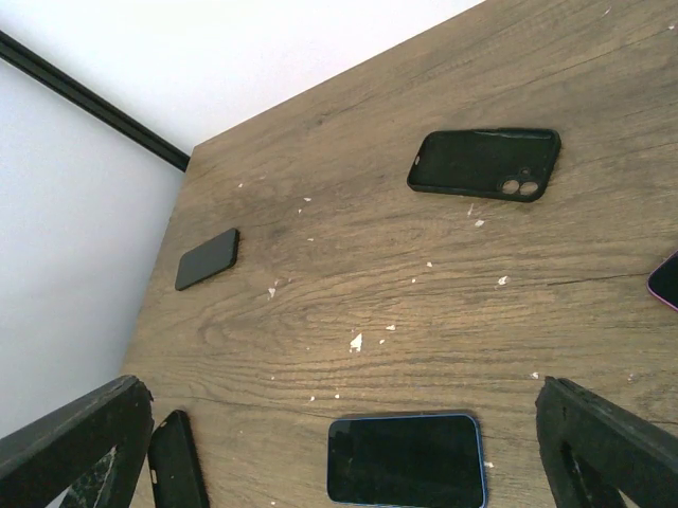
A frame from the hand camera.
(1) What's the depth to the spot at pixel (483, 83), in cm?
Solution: 47.7
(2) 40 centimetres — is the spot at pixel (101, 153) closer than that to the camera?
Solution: no
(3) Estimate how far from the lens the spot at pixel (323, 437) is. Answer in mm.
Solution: 415
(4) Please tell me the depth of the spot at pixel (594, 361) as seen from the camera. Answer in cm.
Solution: 30.3
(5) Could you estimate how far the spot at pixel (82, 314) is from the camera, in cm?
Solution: 73.5
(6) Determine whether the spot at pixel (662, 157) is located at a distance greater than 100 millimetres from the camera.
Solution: yes
